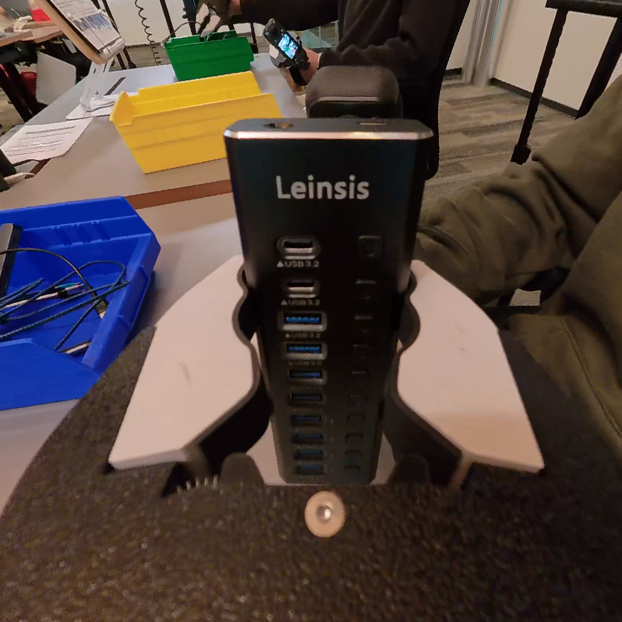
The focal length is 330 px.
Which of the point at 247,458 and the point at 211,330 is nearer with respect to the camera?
the point at 247,458

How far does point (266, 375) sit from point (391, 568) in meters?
0.090

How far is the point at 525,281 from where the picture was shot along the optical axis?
33.6cm

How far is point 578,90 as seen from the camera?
224.9cm

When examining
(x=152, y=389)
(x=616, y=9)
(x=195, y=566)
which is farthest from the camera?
(x=616, y=9)

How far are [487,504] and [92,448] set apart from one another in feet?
0.227

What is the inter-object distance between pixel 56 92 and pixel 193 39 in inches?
118.96

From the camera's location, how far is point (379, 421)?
14.1 centimetres

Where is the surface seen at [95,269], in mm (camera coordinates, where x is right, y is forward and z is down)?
(-284, 448, -57)

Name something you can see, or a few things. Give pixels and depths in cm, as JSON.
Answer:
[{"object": "olive sleeve", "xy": [547, 200], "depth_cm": 30.7}, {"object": "green bin", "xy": [209, 55], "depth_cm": 111.0}, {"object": "blue bin", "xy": [122, 303], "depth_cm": 34.3}, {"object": "black multi-port USB hub", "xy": [328, 235], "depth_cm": 9.1}, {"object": "yellow bin", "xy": [190, 125], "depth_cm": 58.1}]

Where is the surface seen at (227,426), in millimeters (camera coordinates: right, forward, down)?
(-17, 69, 23)

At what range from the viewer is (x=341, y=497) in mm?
53

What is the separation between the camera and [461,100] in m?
2.893

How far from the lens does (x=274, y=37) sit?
2.817 ft

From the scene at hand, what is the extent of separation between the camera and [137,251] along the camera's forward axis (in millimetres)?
398

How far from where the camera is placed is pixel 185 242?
491 millimetres

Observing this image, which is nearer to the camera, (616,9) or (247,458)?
(247,458)
